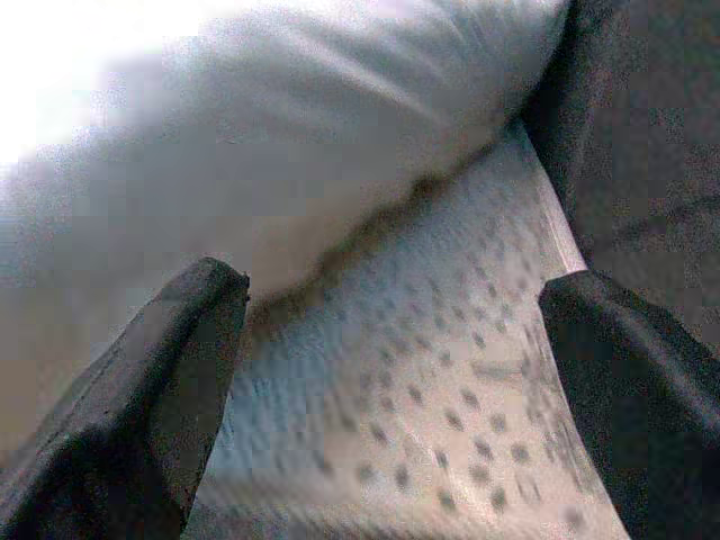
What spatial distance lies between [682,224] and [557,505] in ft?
0.522

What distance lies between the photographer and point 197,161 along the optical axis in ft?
0.484

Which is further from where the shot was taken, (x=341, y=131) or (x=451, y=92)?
(x=451, y=92)

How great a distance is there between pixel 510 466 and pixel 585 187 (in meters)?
0.229

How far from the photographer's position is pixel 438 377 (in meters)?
0.245

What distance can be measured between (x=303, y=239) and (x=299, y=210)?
18mm

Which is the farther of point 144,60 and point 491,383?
point 491,383

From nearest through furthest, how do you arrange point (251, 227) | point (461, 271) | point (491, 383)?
point (251, 227), point (491, 383), point (461, 271)

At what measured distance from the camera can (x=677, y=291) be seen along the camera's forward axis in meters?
0.240

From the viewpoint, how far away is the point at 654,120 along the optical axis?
282 millimetres

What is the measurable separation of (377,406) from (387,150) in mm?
131

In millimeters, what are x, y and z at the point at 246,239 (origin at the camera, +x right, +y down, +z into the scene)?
(-44, -10, 173)

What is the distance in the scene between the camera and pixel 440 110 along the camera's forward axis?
28.2 cm

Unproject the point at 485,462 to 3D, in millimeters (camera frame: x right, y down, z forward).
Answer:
(57, 92, 212)

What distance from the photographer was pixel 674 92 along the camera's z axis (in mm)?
269

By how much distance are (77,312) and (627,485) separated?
136 mm

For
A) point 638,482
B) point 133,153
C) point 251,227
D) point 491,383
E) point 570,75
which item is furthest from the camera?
point 570,75

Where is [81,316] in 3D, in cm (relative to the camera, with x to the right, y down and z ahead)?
(-8.0, 1.5, 13.0)

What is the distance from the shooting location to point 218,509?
0.609 ft

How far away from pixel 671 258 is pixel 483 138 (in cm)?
19.2

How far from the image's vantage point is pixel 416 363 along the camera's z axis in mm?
250

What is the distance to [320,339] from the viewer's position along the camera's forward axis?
0.828 feet

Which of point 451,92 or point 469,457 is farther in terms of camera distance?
point 451,92
